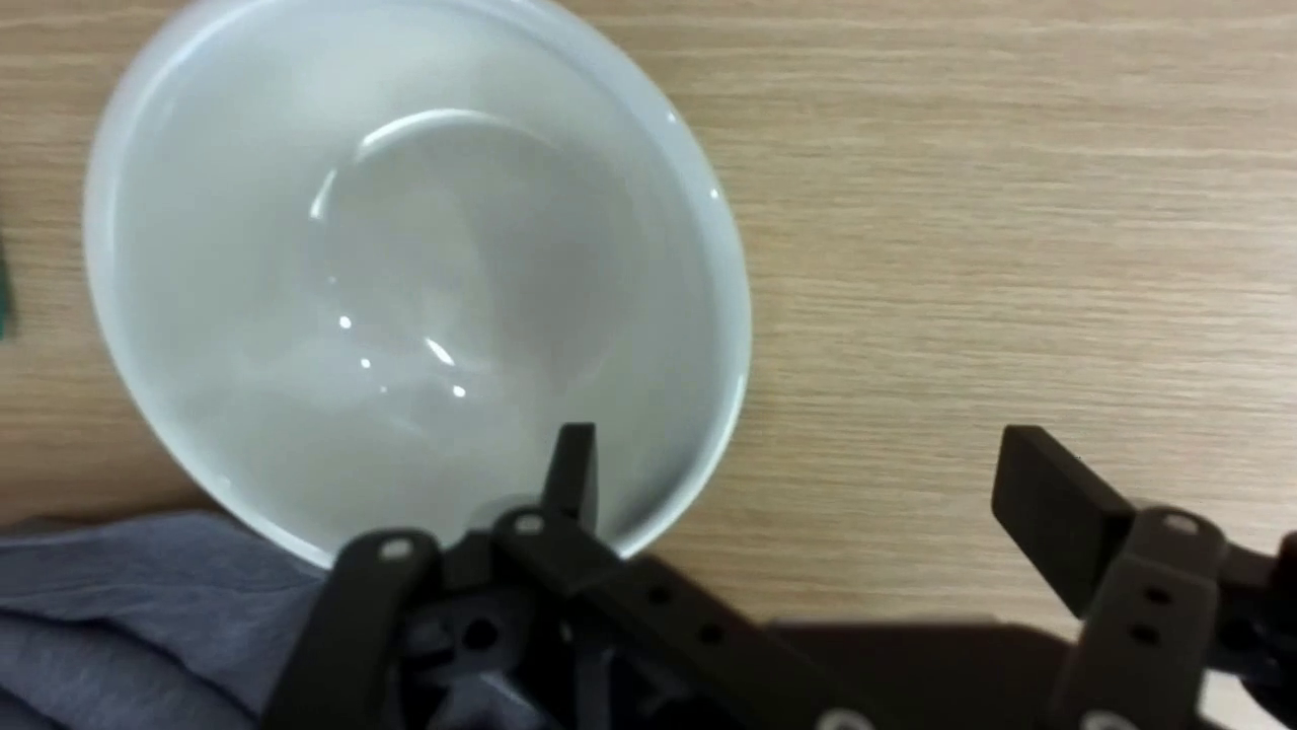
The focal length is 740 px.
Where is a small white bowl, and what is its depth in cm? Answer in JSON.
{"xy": [416, 251], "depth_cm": 19.8}
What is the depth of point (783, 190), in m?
0.19
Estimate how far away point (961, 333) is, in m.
0.20
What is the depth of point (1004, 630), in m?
0.10
